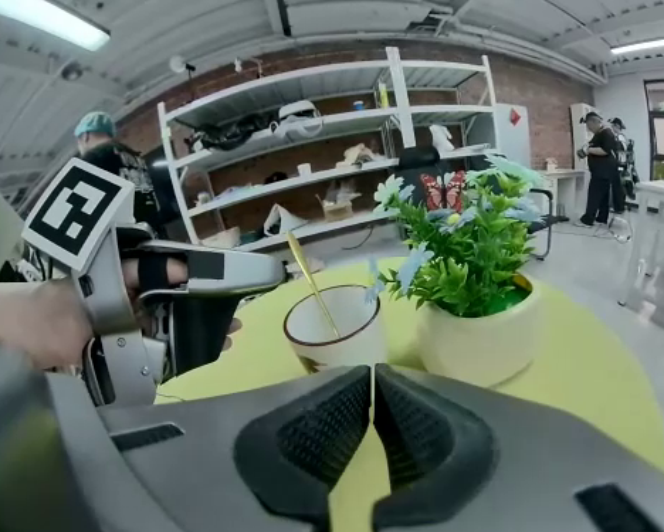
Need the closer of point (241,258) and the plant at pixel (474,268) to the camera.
plant at pixel (474,268)

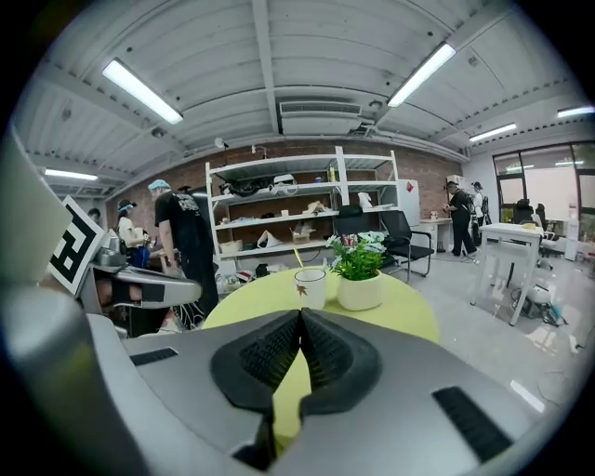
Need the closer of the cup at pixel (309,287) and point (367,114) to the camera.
cup at pixel (309,287)

